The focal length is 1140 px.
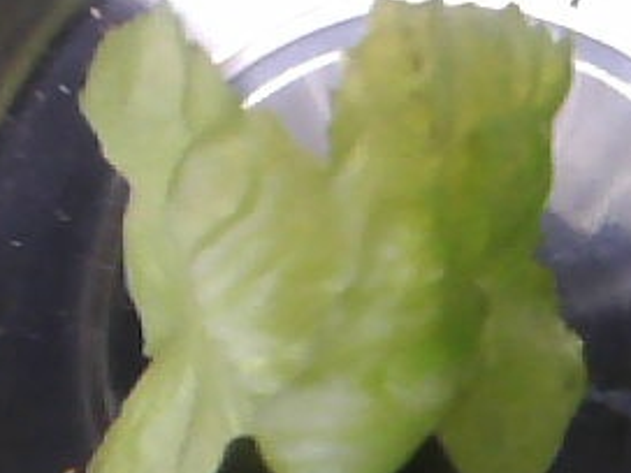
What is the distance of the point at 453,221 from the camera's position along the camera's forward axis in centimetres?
10.7

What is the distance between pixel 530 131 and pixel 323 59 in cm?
7.1

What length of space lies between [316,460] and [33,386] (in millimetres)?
101

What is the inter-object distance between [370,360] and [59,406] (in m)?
0.102

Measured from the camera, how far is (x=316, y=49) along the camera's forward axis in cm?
18.7

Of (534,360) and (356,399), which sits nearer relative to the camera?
(356,399)

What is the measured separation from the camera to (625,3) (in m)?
0.204

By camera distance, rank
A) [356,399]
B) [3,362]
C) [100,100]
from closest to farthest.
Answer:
1. [356,399]
2. [100,100]
3. [3,362]

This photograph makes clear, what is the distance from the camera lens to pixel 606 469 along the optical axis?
188 mm

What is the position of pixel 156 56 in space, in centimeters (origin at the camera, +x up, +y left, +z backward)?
(1.9, 1.7, -12.3)

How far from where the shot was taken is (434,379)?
10.2 centimetres

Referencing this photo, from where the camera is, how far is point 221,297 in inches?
4.22

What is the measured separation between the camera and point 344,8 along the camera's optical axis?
19.8cm

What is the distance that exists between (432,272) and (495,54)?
2.5 centimetres

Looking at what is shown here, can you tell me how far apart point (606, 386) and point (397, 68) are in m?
0.106

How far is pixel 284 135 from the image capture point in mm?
111

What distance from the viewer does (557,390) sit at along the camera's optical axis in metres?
0.134

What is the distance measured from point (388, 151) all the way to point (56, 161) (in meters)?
0.101

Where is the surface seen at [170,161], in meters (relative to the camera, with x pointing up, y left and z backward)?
(0.008, 0.015, -0.119)

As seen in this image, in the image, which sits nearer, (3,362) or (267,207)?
(267,207)

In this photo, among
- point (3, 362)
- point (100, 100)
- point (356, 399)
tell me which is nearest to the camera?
point (356, 399)

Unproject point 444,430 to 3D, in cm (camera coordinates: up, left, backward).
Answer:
(-2.1, -1.4, -12.5)

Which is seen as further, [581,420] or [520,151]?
[581,420]
